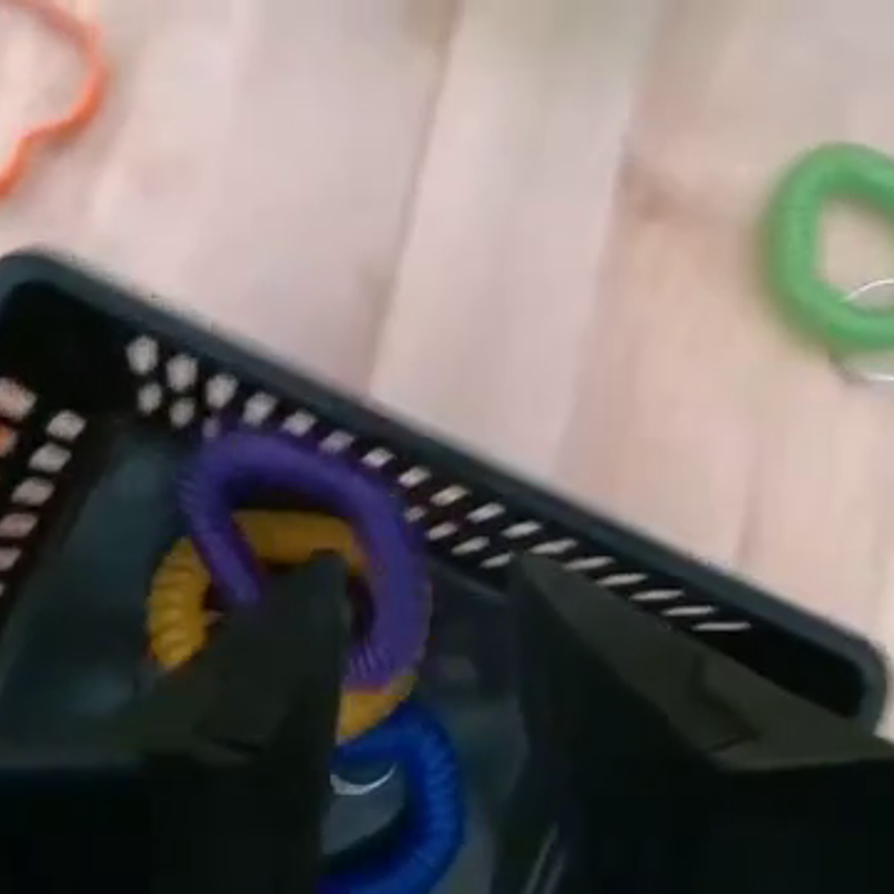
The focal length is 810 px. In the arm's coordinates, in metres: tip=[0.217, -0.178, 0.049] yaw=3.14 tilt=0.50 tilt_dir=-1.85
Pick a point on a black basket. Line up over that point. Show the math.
Black basket: pixel (423, 473)
Going straight down, the gripper lands at: (392, 587)
Error right in the image ≈ 0.004 m
Error up in the image ≈ 0.019 m
Image right, in the arm's axes = (cos(yaw), sin(yaw)) = (cos(3.14), sin(3.14)) = (-1.000, 0.002)
Image up, in the arm's axes = (-sin(yaw), cos(yaw)) = (-0.002, -1.000)
Move = error right × image right + error up × image up = 0.004 × (-1.000, 0.002) + 0.019 × (-0.002, -1.000) = (-0.004, -0.019) m
New position = tip + move = (0.217, -0.178) + (-0.004, -0.019) = (0.213, -0.197) m
Distance to move = √((-0.004)² + (-0.019)²) = 0.019 m
Lined up already (within 0.02 m)? 0.019 < 0.02, so yes
